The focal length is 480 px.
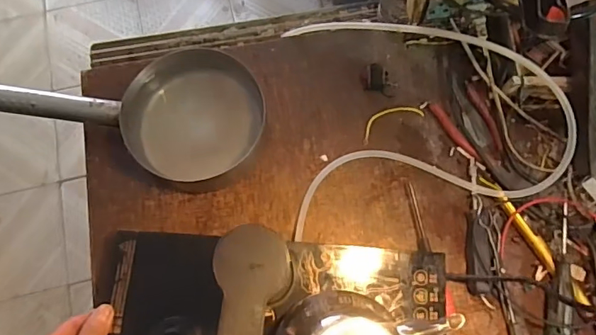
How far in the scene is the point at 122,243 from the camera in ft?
1.820

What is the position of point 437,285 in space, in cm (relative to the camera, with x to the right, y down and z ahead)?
(15.7, 13.1, 54.6)

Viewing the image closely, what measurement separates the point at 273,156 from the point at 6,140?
1172 millimetres

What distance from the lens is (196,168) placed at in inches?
24.00

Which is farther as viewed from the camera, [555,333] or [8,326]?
[8,326]

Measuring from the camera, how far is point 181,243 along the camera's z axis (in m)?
0.581

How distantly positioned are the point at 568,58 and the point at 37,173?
138.4 centimetres

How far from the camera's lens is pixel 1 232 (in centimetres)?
138.7

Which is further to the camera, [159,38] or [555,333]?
[159,38]

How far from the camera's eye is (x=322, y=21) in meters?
0.697

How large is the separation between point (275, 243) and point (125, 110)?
0.989ft

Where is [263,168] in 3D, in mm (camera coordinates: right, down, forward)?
(-43, 0, 624)

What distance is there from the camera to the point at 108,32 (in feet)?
5.144

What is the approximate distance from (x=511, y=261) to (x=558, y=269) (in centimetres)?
5.2

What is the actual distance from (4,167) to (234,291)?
1359 mm

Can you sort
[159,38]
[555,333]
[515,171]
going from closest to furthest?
[555,333] → [515,171] → [159,38]

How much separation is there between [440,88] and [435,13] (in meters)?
0.120

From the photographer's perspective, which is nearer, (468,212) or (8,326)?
(468,212)

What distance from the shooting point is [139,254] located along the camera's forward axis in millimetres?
556

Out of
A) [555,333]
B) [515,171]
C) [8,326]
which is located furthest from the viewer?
[8,326]

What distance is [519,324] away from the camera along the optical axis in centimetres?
57.1

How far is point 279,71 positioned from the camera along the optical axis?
0.661 m

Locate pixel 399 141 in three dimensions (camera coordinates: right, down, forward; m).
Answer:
(0.135, -0.036, 0.637)
